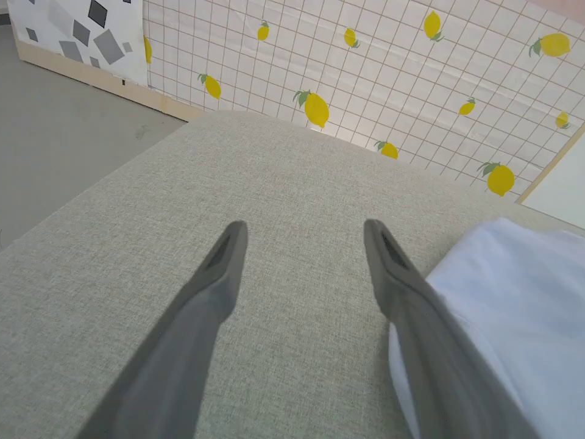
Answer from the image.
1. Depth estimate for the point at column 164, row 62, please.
Close to 87.5 cm.
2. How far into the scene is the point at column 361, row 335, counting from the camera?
18.8 cm from the camera.
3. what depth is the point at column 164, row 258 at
That's 20.2 cm.
